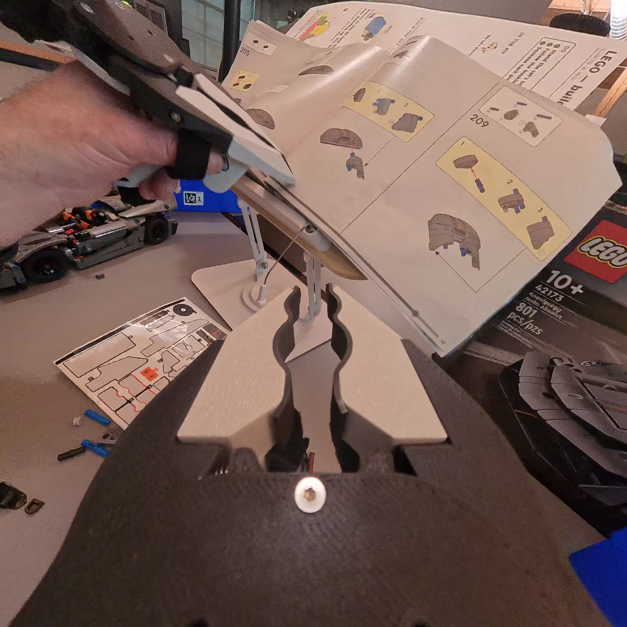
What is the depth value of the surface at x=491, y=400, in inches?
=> Roughly 12.7 inches from the viewpoint.
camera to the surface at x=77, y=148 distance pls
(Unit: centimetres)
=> Maybe 16.9 centimetres.
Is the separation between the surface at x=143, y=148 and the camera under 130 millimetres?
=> no
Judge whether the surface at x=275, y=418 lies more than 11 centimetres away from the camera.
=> no
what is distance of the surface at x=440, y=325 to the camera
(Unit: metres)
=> I'd estimate 0.221 metres.
